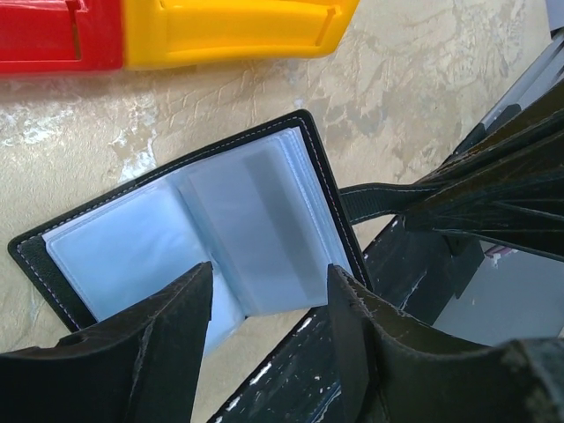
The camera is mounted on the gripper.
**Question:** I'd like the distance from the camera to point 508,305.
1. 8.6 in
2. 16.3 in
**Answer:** 2.

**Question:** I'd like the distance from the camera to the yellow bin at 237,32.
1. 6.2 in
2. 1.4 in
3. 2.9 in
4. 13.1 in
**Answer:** 1.

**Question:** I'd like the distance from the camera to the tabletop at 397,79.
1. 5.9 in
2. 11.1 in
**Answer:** 2.

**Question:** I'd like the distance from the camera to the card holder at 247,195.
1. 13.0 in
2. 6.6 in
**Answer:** 2.

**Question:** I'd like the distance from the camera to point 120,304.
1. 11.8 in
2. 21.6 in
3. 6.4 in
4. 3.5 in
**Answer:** 3.

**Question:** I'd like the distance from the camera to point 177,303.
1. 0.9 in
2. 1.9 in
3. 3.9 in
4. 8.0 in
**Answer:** 3.

